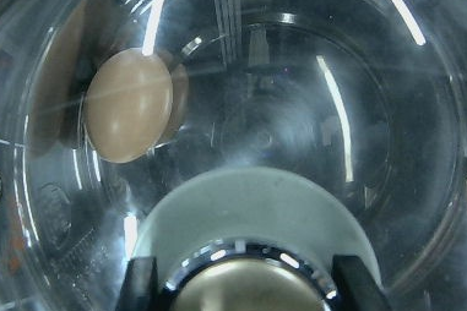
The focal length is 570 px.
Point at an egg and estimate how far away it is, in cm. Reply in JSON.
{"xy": [129, 98], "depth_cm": 27.1}
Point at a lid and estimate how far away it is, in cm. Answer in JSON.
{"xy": [58, 108], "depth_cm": 25.1}
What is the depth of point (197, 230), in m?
0.153
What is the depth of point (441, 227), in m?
0.260
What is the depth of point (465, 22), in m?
0.217
